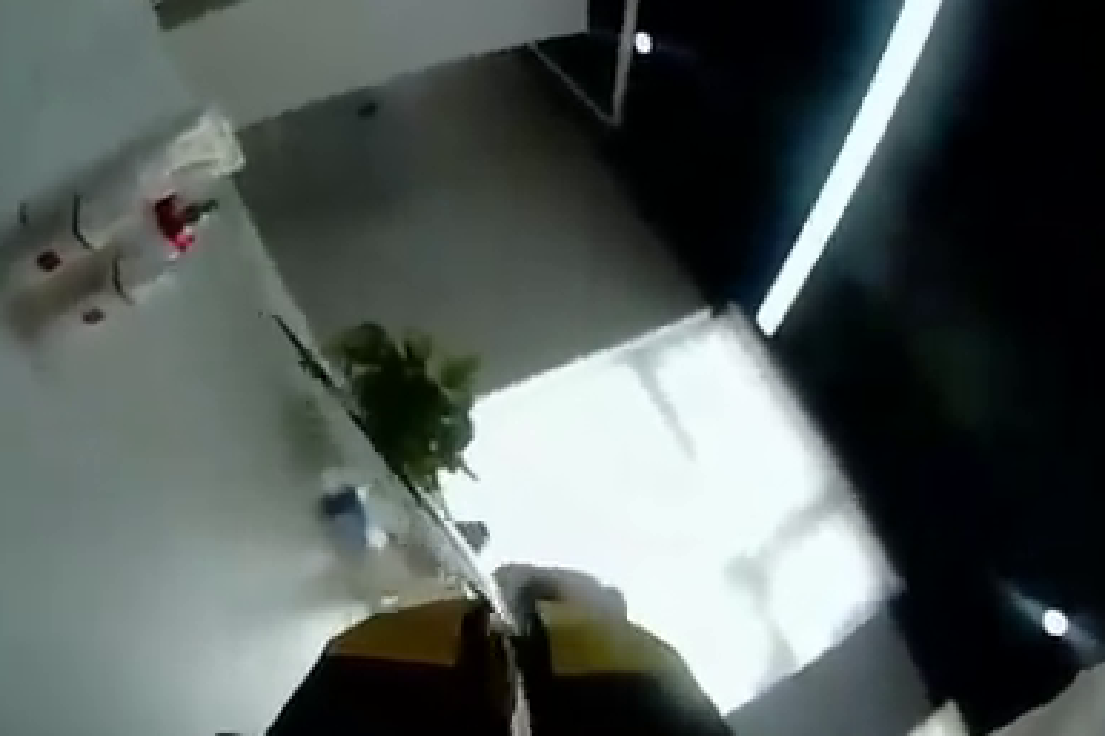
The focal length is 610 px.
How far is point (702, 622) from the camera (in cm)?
224.0
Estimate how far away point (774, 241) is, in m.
2.903
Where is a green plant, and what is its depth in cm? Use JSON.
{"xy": [410, 390], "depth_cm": 118.2}
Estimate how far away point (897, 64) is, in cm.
136.1
